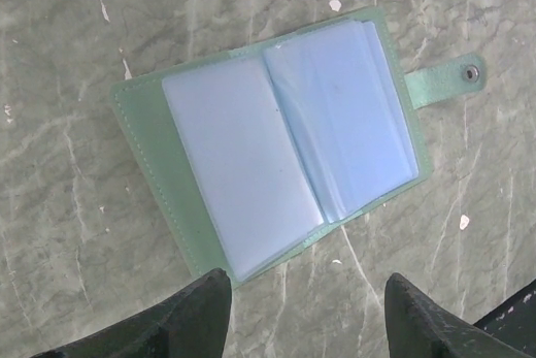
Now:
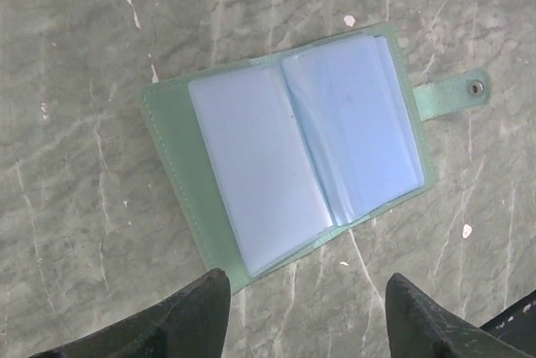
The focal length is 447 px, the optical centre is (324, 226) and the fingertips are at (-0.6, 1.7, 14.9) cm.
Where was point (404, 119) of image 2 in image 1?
[396, 108]
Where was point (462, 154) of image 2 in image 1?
[457, 142]
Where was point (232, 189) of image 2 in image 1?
[214, 190]
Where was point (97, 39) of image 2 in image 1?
[62, 34]
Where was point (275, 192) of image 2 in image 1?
[261, 191]
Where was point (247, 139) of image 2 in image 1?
[229, 137]
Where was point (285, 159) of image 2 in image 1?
[270, 155]
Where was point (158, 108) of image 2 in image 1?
[131, 107]
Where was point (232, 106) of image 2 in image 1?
[211, 102]
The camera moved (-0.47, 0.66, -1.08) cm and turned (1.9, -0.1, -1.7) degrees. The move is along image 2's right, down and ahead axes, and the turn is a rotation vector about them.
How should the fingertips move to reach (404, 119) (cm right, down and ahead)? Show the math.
Same point in image 1: (396, 108)
Lens distortion: small
Corrected for the turn = (396, 108) rotated by (-1.9, 0.1, 1.7) degrees = (399, 126)
Disparity in y = 126 − 119 = 7 px, too small to triangulate
Depth by eye ≈ 27.2 cm
Right of the camera = (x − centre x) × depth / focal length = (404 − 324) × 27.2 / 447 = 4.9 cm
Down from the camera = (y − centre y) × depth / focal length = (119 − 226) × 27.2 / 447 = -6.5 cm
From the fingertips = (right, down, depth) − fingertips = (4.9, -6.5, 27.2) − (-0.6, 1.7, 14.9) = (5.5, -8.2, 12.3) cm
If I closed now, would that point be between the fingertips? no
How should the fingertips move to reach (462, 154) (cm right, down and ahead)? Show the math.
Same point in image 1: (457, 142)
Lens distortion: small
Corrected for the turn = (457, 142) rotated by (-1.9, 0.1, 1.7) degrees = (459, 161)
Disparity in y = 161 − 154 = 7 px, too small to triangulate
Depth by eye ≈ 30.8 cm
Right of the camera = (x − centre x) × depth / focal length = (462 − 324) × 30.8 / 447 = 9.5 cm
Down from the camera = (y − centre y) × depth / focal length = (154 − 226) × 30.8 / 447 = -5.0 cm
From the fingertips = (right, down, depth) − fingertips = (9.5, -5.0, 30.8) − (-0.6, 1.7, 14.9) = (10.1, -6.7, 15.9) cm
If I closed now, would that point be between the fingertips? no
